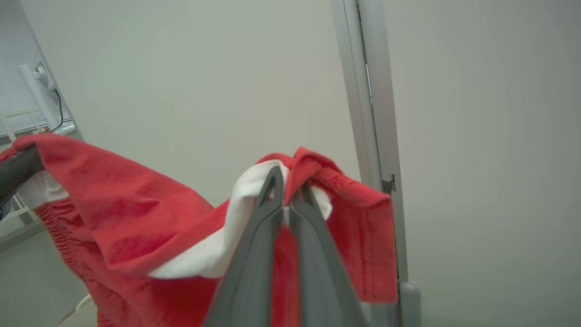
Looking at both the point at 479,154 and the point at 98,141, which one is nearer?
the point at 479,154

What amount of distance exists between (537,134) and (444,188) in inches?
5.79

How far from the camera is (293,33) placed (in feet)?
1.239

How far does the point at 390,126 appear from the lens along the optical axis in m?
0.377

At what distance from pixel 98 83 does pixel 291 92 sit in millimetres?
585

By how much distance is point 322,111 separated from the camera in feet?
1.350

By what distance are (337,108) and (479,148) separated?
232 millimetres

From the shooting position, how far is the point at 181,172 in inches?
24.13

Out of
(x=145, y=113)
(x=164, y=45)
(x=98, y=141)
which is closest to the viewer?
(x=164, y=45)

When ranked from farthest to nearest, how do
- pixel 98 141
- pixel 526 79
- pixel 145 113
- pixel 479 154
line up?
pixel 98 141 → pixel 145 113 → pixel 479 154 → pixel 526 79

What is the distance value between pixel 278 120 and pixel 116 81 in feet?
1.560

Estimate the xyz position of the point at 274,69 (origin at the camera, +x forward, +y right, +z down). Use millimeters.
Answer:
(412, -26, -170)

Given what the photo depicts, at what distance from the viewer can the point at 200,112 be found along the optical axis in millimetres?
510

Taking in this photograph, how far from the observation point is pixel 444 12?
30.0 centimetres

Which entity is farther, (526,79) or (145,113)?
(145,113)

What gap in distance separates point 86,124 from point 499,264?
1131 mm

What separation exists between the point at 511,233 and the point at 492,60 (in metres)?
0.291

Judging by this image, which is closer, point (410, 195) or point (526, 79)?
point (526, 79)

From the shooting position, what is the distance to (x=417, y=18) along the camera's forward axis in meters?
0.313

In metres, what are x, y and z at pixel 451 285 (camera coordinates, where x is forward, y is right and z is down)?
(0.432, 0.326, 0.249)

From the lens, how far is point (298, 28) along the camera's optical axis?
0.373 metres

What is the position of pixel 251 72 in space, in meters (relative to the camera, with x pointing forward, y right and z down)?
(0.430, -0.073, -0.172)

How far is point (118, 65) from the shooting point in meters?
0.551
